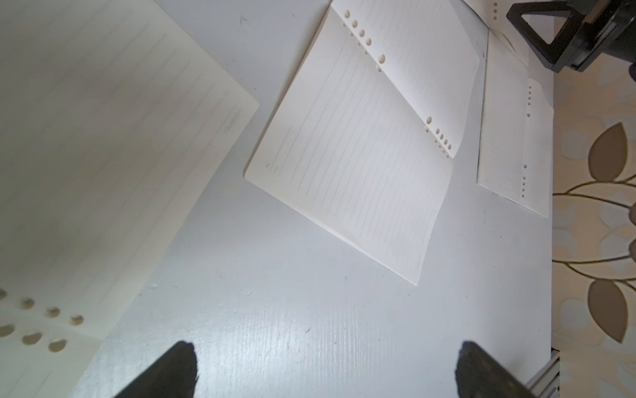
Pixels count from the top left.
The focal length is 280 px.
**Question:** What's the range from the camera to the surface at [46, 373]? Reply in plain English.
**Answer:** Along the camera's viewing axis, the surface at [46, 373] is 12.7 centimetres out.

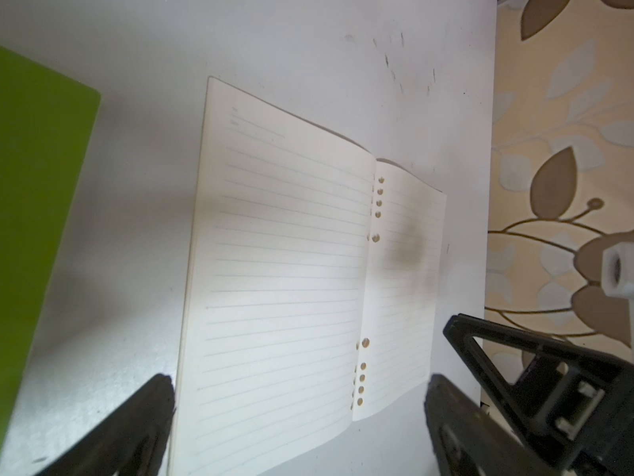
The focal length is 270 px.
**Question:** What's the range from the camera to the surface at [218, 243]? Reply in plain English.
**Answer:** Along the camera's viewing axis, the surface at [218, 243] is 13.8 centimetres out.

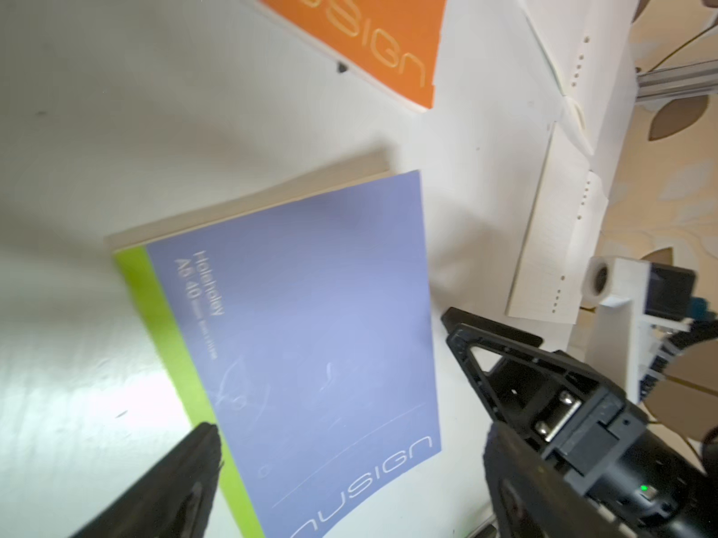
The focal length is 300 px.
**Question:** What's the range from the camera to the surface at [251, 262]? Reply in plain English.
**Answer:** Along the camera's viewing axis, the surface at [251, 262] is 14.3 centimetres out.

